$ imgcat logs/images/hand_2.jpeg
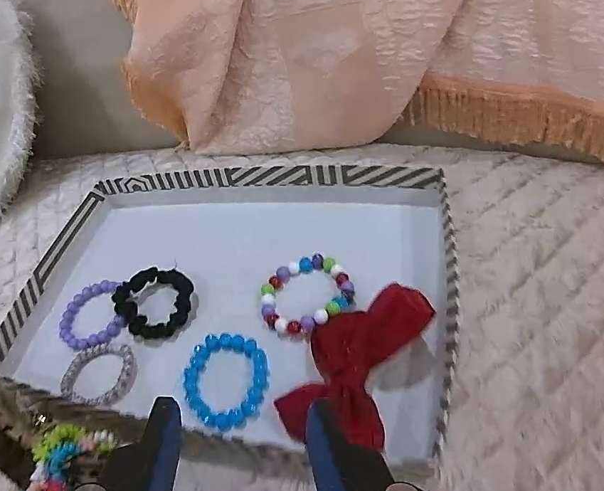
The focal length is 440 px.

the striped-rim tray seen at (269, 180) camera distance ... 0.373 m
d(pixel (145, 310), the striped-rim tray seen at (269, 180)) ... 0.150 m
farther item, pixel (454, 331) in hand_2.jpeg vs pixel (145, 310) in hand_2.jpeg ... pixel (145, 310) in hand_2.jpeg
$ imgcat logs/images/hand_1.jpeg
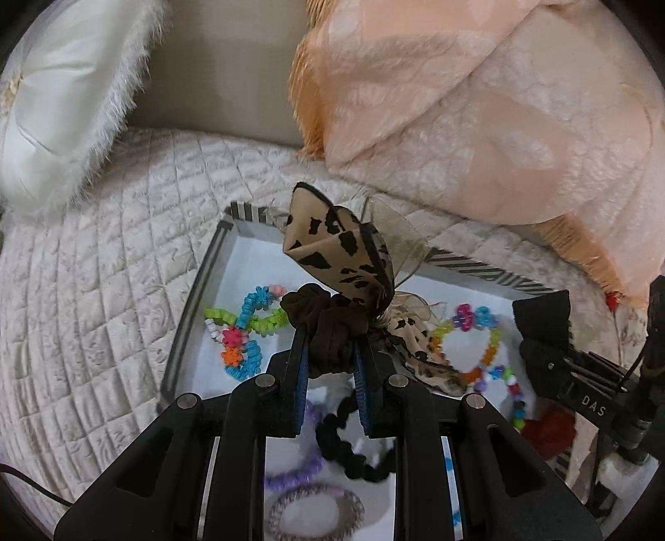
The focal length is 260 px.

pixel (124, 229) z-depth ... 0.176 m
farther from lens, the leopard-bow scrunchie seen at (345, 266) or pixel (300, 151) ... pixel (300, 151)
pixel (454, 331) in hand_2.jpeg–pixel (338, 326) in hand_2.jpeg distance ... 0.073 m
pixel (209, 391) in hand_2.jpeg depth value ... 0.261 m
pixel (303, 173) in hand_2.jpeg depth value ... 0.361 m
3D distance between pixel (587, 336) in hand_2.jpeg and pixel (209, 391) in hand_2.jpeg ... 0.255 m
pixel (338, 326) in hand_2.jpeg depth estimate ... 0.267 m
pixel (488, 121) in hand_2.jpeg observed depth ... 0.364 m
